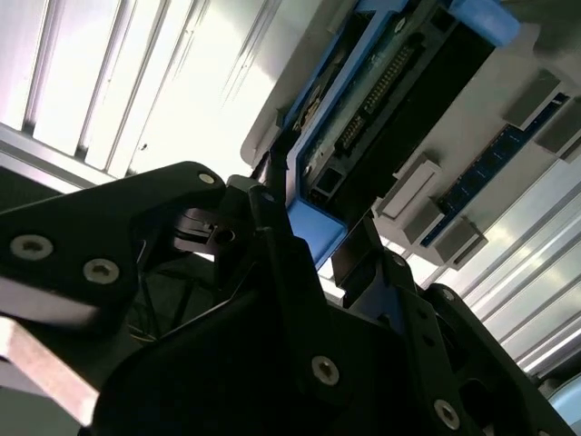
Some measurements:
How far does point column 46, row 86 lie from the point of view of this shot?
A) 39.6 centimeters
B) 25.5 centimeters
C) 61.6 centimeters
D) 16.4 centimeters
B) 25.5 centimeters
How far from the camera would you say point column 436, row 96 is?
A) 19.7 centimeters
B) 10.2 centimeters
B) 10.2 centimeters
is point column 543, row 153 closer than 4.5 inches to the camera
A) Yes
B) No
B) No
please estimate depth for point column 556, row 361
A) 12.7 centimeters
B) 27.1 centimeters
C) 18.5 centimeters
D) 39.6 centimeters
D) 39.6 centimeters
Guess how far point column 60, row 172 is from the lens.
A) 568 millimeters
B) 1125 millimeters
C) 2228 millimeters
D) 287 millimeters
D) 287 millimeters
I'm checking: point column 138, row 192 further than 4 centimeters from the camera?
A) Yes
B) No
A) Yes
